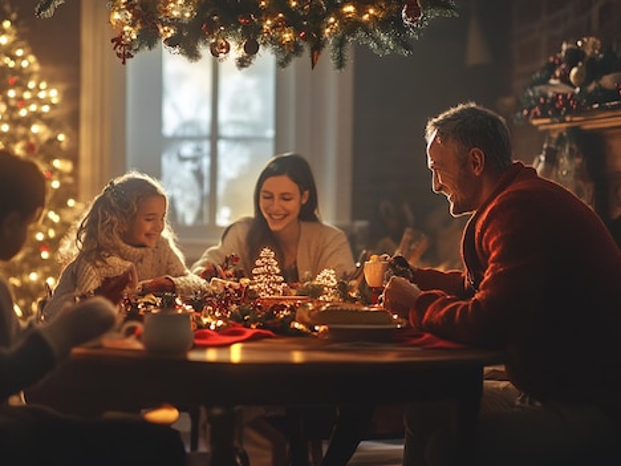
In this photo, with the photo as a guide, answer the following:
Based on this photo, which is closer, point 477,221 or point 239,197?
point 477,221

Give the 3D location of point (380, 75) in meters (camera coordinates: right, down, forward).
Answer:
(0.41, -0.94, 7.03)

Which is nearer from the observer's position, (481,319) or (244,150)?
(481,319)

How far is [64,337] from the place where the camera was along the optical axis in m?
2.21

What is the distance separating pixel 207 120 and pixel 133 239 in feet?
10.4

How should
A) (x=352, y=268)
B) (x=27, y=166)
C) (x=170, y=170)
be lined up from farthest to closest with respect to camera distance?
(x=170, y=170)
(x=352, y=268)
(x=27, y=166)

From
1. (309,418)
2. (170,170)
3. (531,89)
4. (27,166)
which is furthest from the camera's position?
(170,170)

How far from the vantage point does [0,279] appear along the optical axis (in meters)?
2.33

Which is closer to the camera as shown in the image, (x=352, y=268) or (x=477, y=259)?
(x=477, y=259)

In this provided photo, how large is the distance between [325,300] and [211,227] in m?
3.72

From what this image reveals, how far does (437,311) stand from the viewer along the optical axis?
109 inches

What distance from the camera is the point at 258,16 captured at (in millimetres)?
3105

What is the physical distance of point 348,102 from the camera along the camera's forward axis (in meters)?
6.97

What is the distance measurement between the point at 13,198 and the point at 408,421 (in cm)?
138

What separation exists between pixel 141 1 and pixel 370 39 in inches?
25.4

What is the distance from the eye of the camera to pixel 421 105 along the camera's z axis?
7065 millimetres

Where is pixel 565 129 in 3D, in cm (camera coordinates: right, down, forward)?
(122, -50, 568)

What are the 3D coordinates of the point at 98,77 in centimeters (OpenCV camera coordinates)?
(-123, -90, 681)

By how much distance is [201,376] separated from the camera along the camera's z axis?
235 centimetres

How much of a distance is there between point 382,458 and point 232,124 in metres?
2.93

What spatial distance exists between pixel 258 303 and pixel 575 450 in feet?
3.32

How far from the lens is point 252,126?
279 inches

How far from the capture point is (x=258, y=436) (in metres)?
5.29
